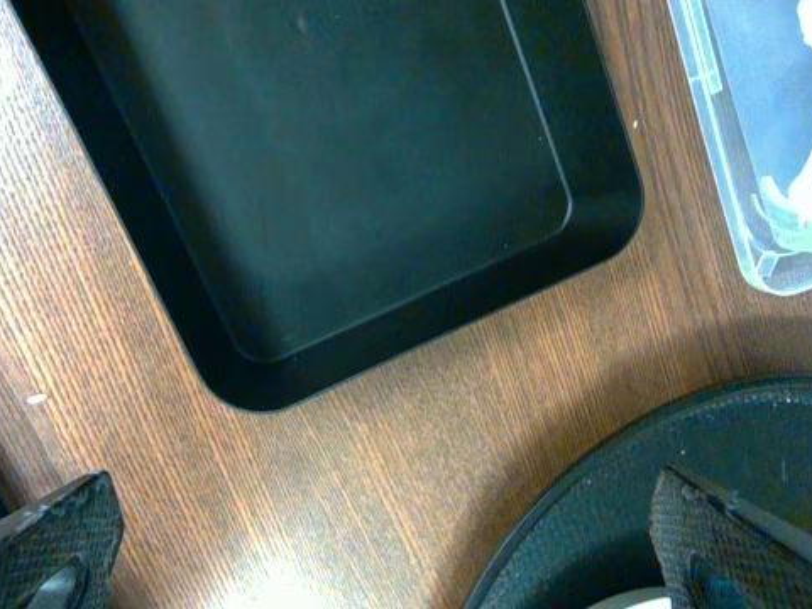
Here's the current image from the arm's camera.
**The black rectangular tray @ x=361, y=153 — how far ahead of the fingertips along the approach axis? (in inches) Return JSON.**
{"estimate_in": 6.8}

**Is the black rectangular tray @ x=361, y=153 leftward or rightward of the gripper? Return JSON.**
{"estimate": "left"}

